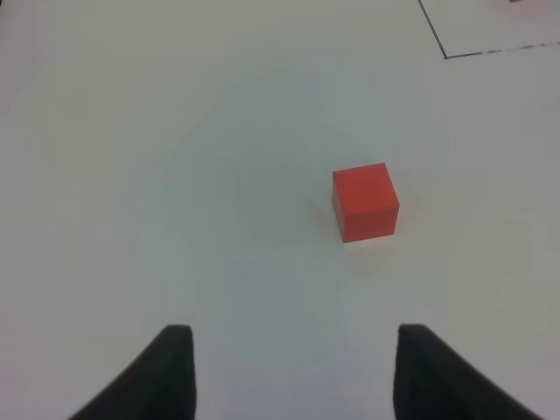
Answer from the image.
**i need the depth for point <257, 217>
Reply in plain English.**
Approximately 41 cm.

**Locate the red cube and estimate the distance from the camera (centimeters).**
<365, 201>, 36 cm

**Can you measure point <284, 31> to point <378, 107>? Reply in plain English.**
~14 cm

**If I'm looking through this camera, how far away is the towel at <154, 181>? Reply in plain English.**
The camera can't see the towel from here.

